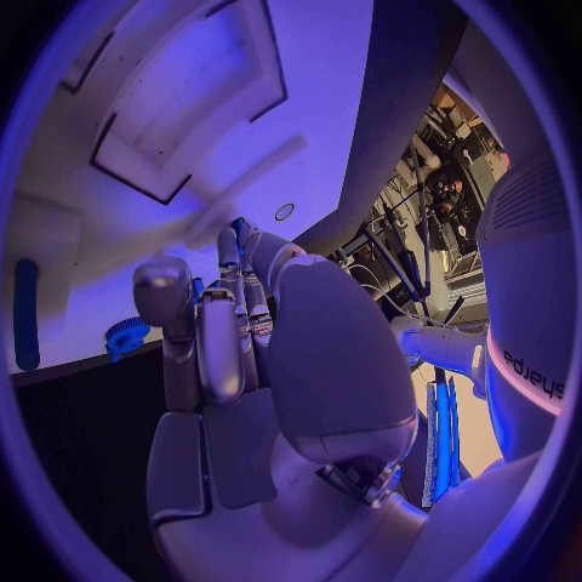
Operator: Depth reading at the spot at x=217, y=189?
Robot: 95 mm.
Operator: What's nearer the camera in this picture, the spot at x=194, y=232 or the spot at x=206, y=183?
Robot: The spot at x=206, y=183.
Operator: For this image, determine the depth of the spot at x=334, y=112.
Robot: 85 mm.
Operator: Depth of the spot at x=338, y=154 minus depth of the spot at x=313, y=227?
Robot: -139 mm.
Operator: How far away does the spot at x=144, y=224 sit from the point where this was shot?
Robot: 76 mm.
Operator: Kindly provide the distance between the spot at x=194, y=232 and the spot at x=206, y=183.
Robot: 37 mm.
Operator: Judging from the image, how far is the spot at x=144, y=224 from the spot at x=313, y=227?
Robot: 243 mm.
